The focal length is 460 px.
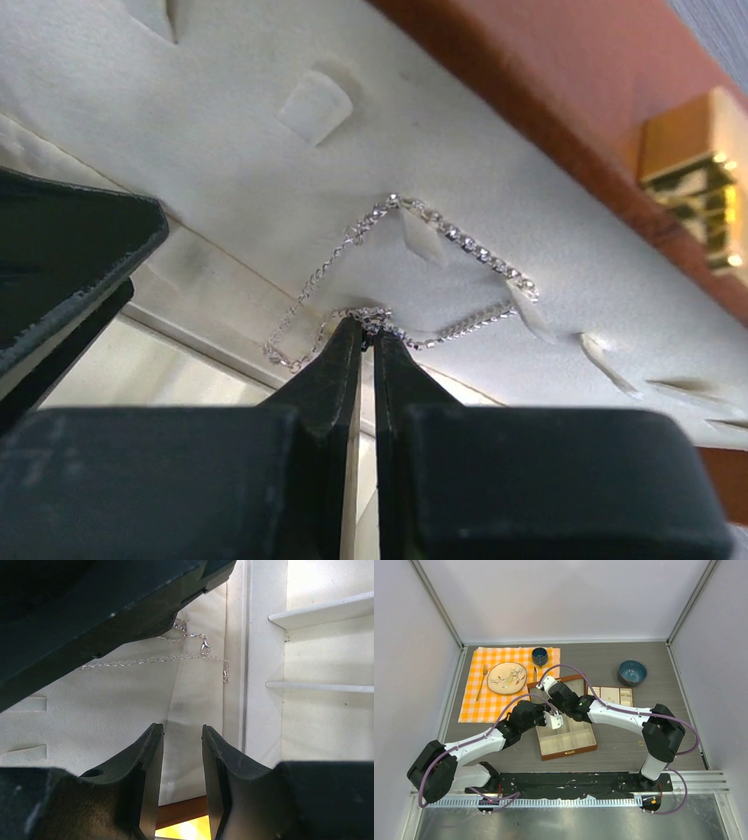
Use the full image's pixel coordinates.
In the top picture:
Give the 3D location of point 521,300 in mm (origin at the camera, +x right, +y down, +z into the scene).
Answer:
(32, 5, 100)

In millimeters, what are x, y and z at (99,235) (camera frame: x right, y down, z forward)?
(-65, -10, 106)

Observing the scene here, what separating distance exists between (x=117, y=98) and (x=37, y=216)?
0.03 metres

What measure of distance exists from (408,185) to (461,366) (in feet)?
0.29

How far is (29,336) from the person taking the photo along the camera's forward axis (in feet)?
0.27

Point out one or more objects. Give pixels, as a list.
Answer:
- silver chain necklace (467,245)

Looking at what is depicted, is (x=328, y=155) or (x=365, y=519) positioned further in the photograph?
(x=365, y=519)

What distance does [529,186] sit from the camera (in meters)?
0.07

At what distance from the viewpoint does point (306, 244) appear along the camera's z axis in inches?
4.62

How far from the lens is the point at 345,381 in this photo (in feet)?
0.31

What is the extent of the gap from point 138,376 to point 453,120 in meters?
0.21

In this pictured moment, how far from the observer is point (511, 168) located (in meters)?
0.07

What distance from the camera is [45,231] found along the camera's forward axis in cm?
9.8

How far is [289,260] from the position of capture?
0.13m

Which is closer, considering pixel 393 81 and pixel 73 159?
pixel 393 81

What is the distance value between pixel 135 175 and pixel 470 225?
0.09 meters

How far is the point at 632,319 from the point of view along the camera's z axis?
0.308 ft
